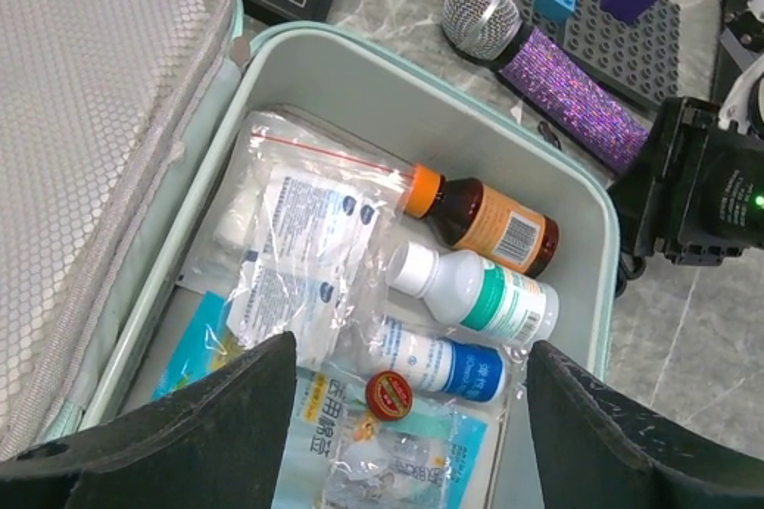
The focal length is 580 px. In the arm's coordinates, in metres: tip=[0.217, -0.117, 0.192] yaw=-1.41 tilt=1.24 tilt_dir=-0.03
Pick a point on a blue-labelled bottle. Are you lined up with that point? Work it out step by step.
Blue-labelled bottle: at (436, 364)
Going straight down, the gripper lands at: (271, 401)
Offset right in the image ≈ 0.087 m
Offset up in the image ≈ 0.025 m
Image right, in the arm's axes = (cos(yaw), sin(yaw)) = (cos(-1.41), sin(-1.41)) = (0.160, -0.987)
Image up, in the arm's axes = (-sin(yaw), cos(yaw)) = (0.987, 0.160)
Move = offset right × image right + offset up × image up = 0.087 × (0.160, -0.987) + 0.025 × (0.987, 0.160) = (0.039, -0.082) m
Goal = tip + move = (0.217, -0.117) + (0.039, -0.082) = (0.256, -0.199) m
Length of the move = √(0.039² + (-0.082)²) = 0.091 m
Lined up (within 0.02 m)? 0.091 ≥ 0.02, so no
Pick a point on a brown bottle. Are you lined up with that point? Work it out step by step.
Brown bottle: at (480, 221)
Going straight down, the gripper lands at: (271, 401)
Offset right in the image ≈ 0.109 m
Offset up in the image ≈ 0.110 m
Image right, in the arm's axes = (cos(yaw), sin(yaw)) = (cos(-1.41), sin(-1.41)) = (0.160, -0.987)
Image up, in the arm's axes = (-sin(yaw), cos(yaw)) = (0.987, 0.160)
Move = offset right × image right + offset up × image up = 0.109 × (0.160, -0.987) + 0.110 × (0.987, 0.160) = (0.126, -0.090) m
Goal = tip + move = (0.217, -0.117) + (0.126, -0.090) = (0.343, -0.207) m
Length of the move = √(0.126² + (-0.090)²) = 0.155 m
Lined up (within 0.02 m)? 0.155 ≥ 0.02, so no
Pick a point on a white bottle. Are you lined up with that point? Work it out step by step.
White bottle: at (480, 293)
Going straight down, the gripper lands at: (271, 401)
Offset right in the image ≈ 0.108 m
Offset up in the image ≈ 0.066 m
Image right, in the arm's axes = (cos(yaw), sin(yaw)) = (cos(-1.41), sin(-1.41)) = (0.160, -0.987)
Image up, in the arm's axes = (-sin(yaw), cos(yaw)) = (0.987, 0.160)
Move = offset right × image right + offset up × image up = 0.108 × (0.160, -0.987) + 0.066 × (0.987, 0.160) = (0.082, -0.096) m
Goal = tip + move = (0.217, -0.117) + (0.082, -0.096) = (0.299, -0.213) m
Length of the move = √(0.082² + (-0.096)²) = 0.126 m
Lined up (within 0.02 m)? 0.126 ≥ 0.02, so no
